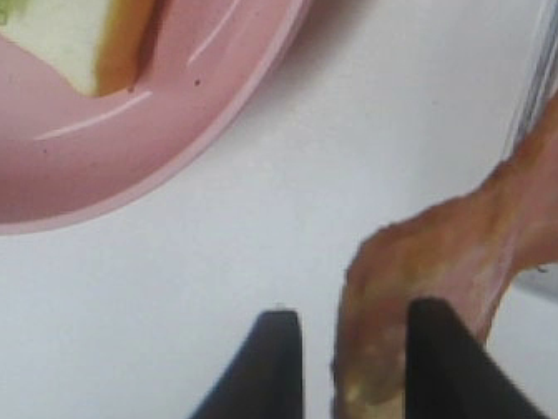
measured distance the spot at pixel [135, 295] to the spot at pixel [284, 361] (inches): 6.0
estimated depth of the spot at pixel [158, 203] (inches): 9.3
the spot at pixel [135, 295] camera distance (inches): 9.8
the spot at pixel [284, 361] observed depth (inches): 4.0
